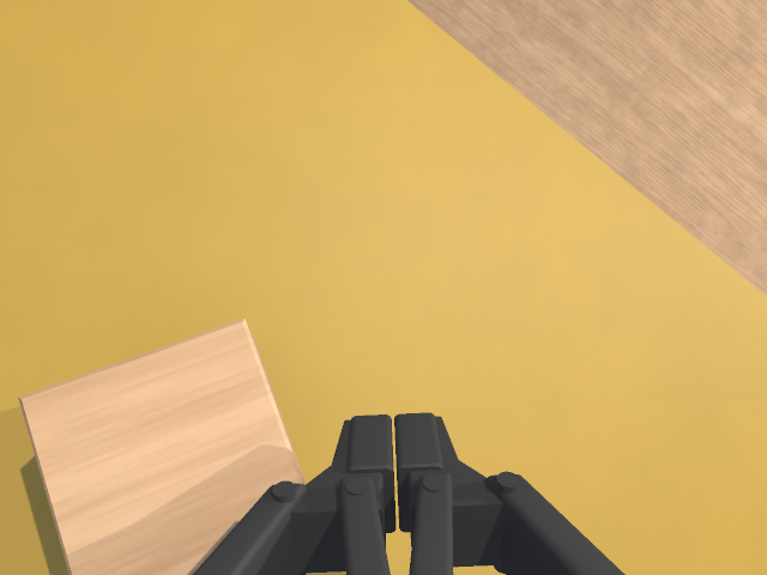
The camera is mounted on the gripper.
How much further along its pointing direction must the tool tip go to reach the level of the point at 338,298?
The point at 338,298: 81 mm.
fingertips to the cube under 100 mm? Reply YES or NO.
YES.
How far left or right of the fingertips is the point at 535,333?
62 mm to the right or so.
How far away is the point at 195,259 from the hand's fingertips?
The gap is 112 mm.
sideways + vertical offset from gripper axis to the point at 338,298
20 mm to the left and 7 mm up in the gripper's own frame.
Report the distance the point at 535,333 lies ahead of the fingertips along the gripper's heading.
86 mm.
